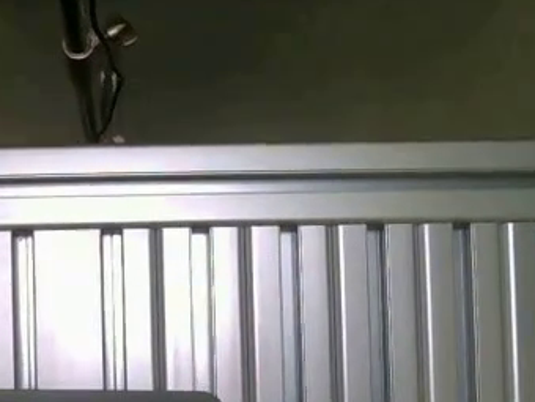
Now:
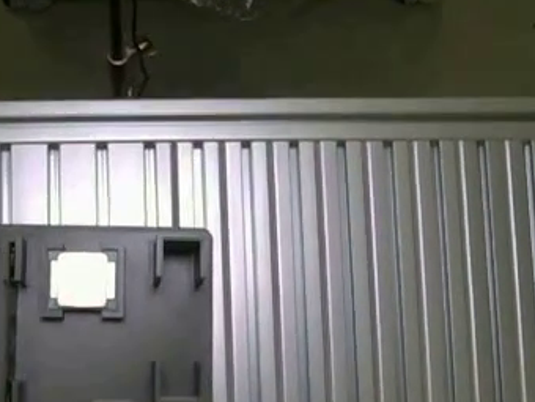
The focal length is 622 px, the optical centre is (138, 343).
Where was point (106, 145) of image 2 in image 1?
[31, 233]
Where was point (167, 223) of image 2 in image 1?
[144, 379]
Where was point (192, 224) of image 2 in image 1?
[189, 380]
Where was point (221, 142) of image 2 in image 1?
[242, 225]
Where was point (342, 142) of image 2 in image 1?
[460, 224]
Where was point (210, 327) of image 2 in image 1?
out of view
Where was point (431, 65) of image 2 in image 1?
[486, 42]
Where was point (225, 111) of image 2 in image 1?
[251, 167]
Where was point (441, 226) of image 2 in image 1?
out of view
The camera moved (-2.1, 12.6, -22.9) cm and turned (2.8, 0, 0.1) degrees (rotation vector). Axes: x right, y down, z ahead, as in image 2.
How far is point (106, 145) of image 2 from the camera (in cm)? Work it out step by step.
In image 1: (31, 233)
Lens distortion: small
With the camera's turn undone = (31, 233) rotated by (-2.8, 0, -0.1) degrees = (32, 264)
Parallax in y = 264 - 145 = 119 px
Pixels from centre = 264 - 343 = -79 px
Depth = (focal length · move down - pixels from centre · move ahead) / parallax = (622 · 12.6 - (-79) · (-22.9)) / 119 = (7837.2 - 1809.1) / 119 = 6028.1 / 119 = 50.7 cm
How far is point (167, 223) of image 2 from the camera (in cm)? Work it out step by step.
In image 1: (144, 379)
Lens distortion: small
With the camera's turn undone = (144, 379) rotated by (-2.8, 0, -0.1) degrees = (144, 410)
Parallax in y = 410 - 223 = 187 px
Pixels from centre = 410 - 343 = 67 px
Depth = (focal length · move down - pixels from centre · move ahead) / parallax = (622 · 12.6 - 67 · (-22.9)) / 187 = (7837.2 - (-1534.3)) / 187 = 9371.5 / 187 = 50.1 cm
